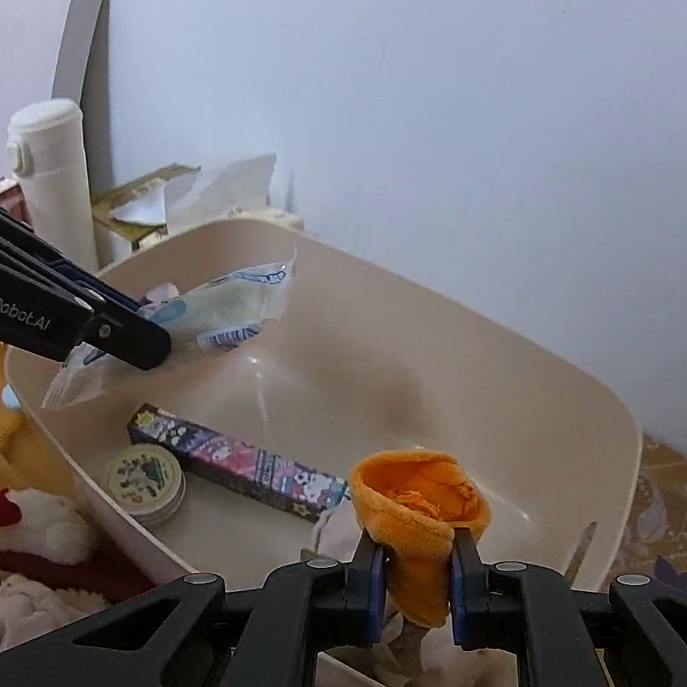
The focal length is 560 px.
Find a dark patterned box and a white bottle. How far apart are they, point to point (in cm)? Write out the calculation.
Dark patterned box: at (206, 453), depth ~ 31.7 cm
White bottle: at (44, 148), depth ~ 30.8 cm
Difference across the image ~ 26.5 cm
Depth difference = 31.7 - 30.8 = 0.9 cm
Distance = sqrt(difference across the image**2 + depth difference**2) = sqrt(26.5**2 + 0.9**2) = 26.5 cm
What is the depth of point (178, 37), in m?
0.412
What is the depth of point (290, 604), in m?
0.081
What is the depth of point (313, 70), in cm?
38.6
